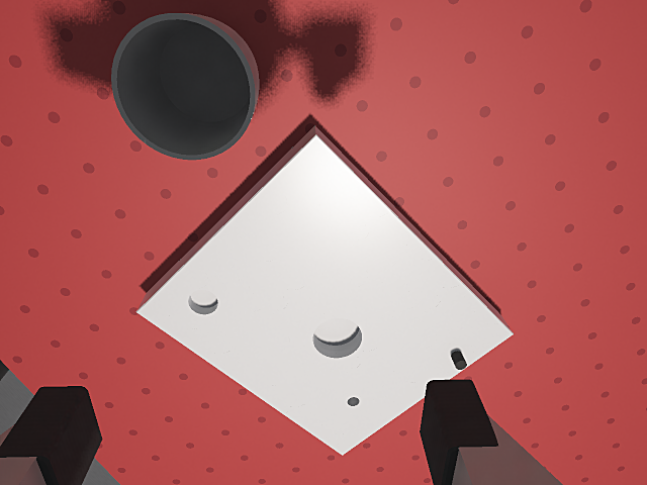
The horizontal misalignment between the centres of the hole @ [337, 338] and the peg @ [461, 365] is 7.3 cm.
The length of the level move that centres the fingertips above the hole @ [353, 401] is 14.3 cm.
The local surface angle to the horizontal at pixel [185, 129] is 85 deg.
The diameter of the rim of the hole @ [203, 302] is 1.6 cm.
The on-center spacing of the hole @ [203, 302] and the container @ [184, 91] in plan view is 11.6 cm.
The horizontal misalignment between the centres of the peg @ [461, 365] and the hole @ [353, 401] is 7.0 cm.
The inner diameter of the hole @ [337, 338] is 2.9 cm.
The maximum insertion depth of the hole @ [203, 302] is 0.7 cm.
